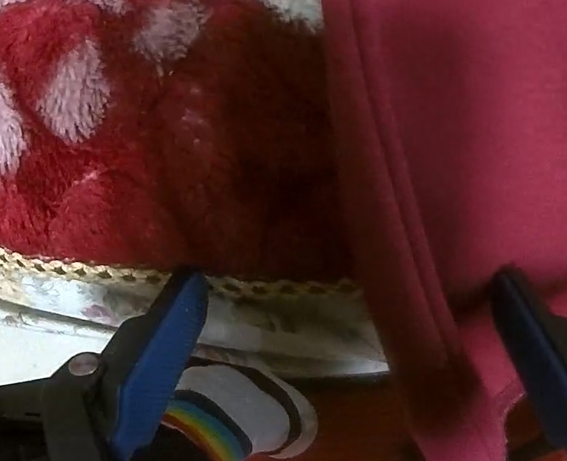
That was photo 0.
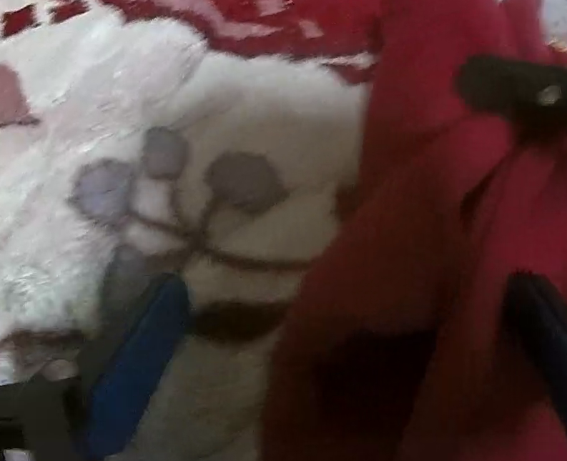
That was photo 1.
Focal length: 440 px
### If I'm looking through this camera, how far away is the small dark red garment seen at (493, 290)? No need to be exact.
Around 11 cm.

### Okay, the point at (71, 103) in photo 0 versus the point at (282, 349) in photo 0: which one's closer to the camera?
the point at (71, 103) in photo 0

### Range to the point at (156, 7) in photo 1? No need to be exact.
I'd estimate 17 cm.

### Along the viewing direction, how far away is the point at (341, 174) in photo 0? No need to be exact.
Looks like 10 cm.

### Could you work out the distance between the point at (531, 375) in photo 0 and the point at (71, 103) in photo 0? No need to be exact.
They're about 13 cm apart.

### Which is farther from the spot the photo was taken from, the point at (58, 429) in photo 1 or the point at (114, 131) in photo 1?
It's the point at (114, 131) in photo 1.

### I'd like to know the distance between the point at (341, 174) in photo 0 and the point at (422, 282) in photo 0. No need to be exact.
Straight line: 3 cm.

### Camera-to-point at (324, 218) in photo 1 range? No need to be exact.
The depth is 15 cm.

